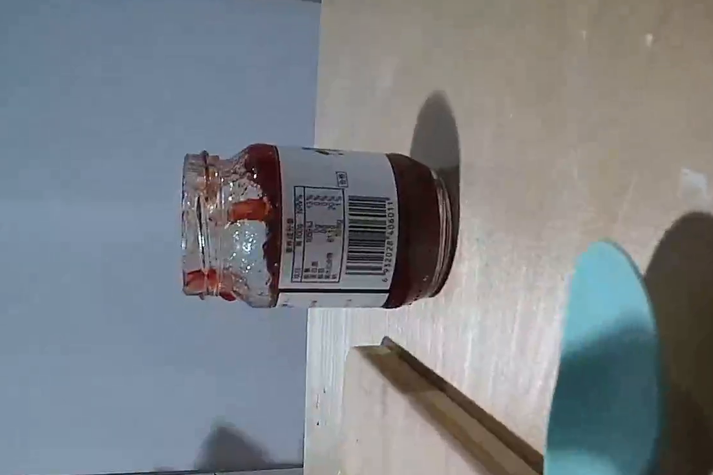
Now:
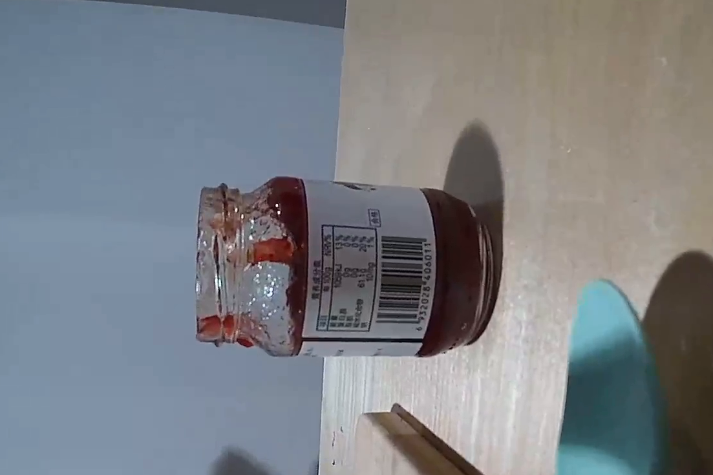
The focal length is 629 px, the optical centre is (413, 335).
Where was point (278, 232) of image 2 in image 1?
[255, 194]
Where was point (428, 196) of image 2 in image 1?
[392, 160]
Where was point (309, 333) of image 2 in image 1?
[285, 285]
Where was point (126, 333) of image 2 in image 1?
[115, 312]
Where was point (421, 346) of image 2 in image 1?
[387, 297]
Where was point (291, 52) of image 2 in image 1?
[274, 28]
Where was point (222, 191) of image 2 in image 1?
[203, 157]
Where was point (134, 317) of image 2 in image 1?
[123, 296]
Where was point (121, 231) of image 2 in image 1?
[107, 210]
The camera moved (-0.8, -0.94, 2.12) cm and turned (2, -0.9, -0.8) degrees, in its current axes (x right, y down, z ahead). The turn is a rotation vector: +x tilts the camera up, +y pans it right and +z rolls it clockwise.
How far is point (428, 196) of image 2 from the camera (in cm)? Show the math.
In image 1: (392, 160)
Lens distortion: small
Corrected for the turn = (392, 160) rotated by (-2, 0.9, 0.8) degrees = (404, 183)
Disparity in x = 404 - 428 = -24 px
Pixels from centre = 404 - 413 = -9 px
Depth = (focal length * move right - pixels from centre * move ahead) / disparity = (629 * (-0.8) - (-9) * 2.12) / (-24) = (-503.2 - (-19.08)) / (-24) = -484.12 / (-24) = 20.2 cm
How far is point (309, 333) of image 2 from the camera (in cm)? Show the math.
In image 1: (285, 285)
Lens distortion: small
Corrected for the turn = (285, 285) rotated by (-2, 0.9, 0.8) degrees = (296, 305)
Disparity in y = 305 - 333 = -28 px
Pixels from centre = 305 - 335 = -30 px
Depth = (focal length * move down - pixels from centre * move ahead) / disparity = (629 * (-0.94) - (-30) * 2.12) / (-28) = (-591.26 - (-63.6)) / (-28) = -527.66 / (-28) = 18.8 cm
